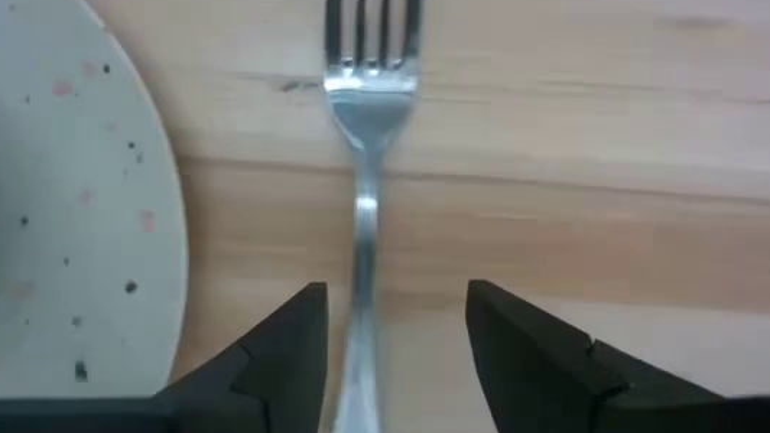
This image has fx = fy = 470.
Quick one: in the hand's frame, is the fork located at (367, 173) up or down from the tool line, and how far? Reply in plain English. For the arm to point straight at the fork located at (367, 173), its up/down shift in the gripper's own frame is 2.0 centimetres up.
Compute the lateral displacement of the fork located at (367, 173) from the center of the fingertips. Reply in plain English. The lateral offset of the fork located at (367, 173) from the gripper fingertips is 0.7 centimetres to the left.
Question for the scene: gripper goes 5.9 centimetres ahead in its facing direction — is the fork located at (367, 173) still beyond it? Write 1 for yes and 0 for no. 0
